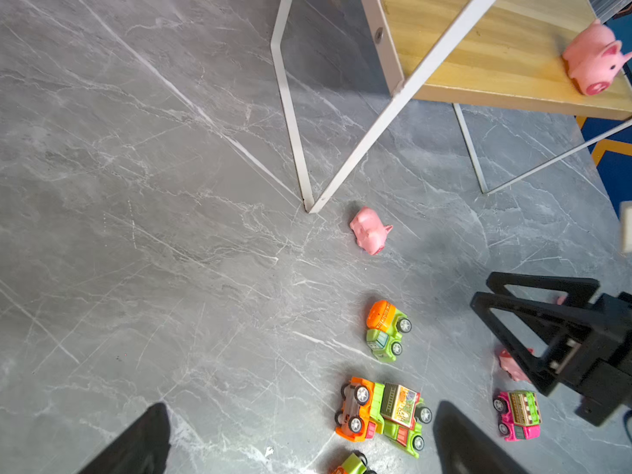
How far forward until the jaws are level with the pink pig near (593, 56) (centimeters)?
19.8
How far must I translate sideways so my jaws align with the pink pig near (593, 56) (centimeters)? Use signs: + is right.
22.1
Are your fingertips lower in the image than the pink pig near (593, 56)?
yes
